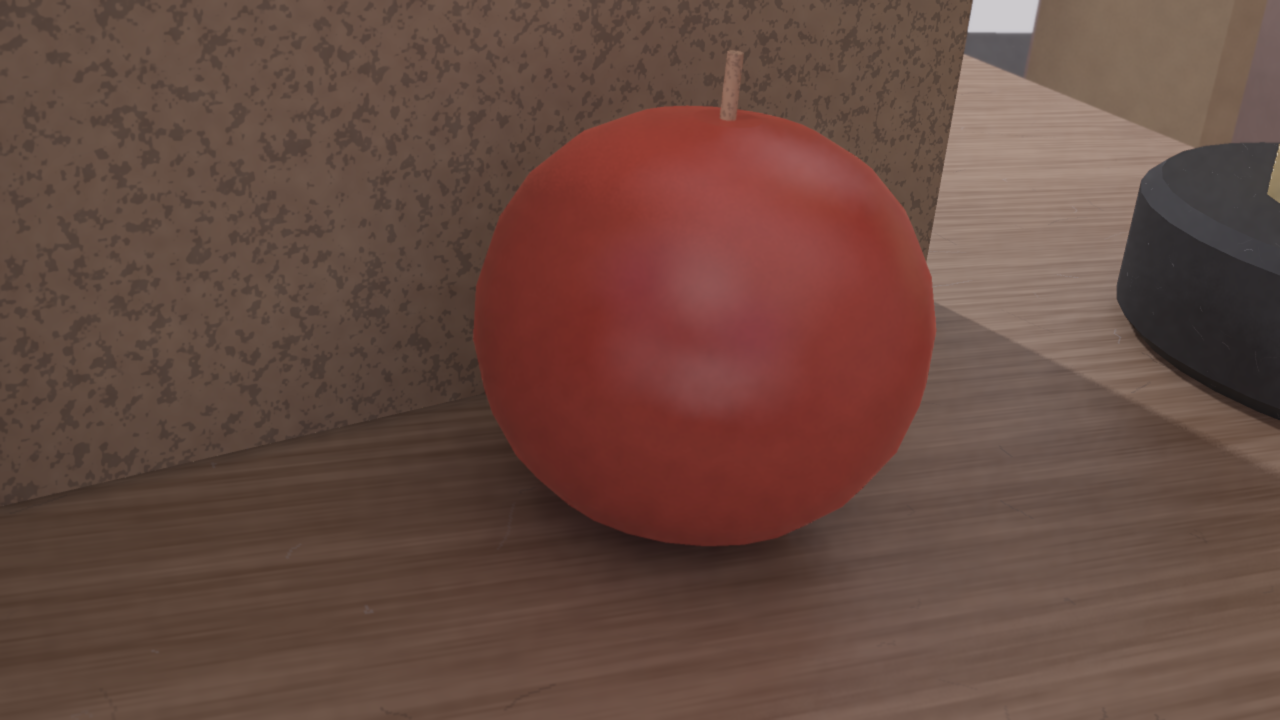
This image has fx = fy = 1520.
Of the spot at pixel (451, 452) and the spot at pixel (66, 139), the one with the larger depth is the spot at pixel (451, 452).
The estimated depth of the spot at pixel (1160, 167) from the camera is 14 inches.
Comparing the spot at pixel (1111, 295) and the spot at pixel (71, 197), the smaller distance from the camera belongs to the spot at pixel (71, 197).
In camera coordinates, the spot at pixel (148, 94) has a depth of 9 inches.
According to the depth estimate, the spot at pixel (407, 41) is 10 inches from the camera.
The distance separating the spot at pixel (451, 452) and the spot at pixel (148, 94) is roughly 3 inches.
